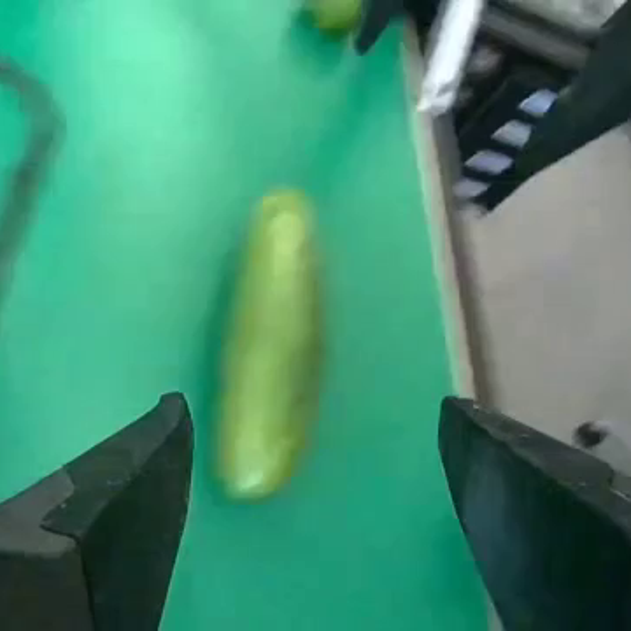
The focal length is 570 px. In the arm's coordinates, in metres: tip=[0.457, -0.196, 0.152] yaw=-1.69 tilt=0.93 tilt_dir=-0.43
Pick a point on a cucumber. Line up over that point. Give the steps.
Cucumber: at (272, 342)
Spot straight below the gripper: (151, 541)
Gap right in the image ≈ 0.038 m
Gap up in the image ≈ 0.080 m
Image right, in the arm's axes = (cos(yaw), sin(yaw)) = (cos(-1.69), sin(-1.69)) = (-0.119, -0.993)
Image up, in the arm's axes = (-sin(yaw), cos(yaw)) = (0.993, -0.119)
Move = gap right × image right + gap up × image up = 0.038 × (-0.119, -0.993) + 0.080 × (0.993, -0.119) = (0.075, -0.047) m
New position = tip + move = (0.457, -0.196) + (0.075, -0.047) = (0.532, -0.243) m
Length of the move = √(0.075² + (-0.047)²) = 0.089 m
Already lined up (within 0.02 m)? 0.089 ≥ 0.02, so no
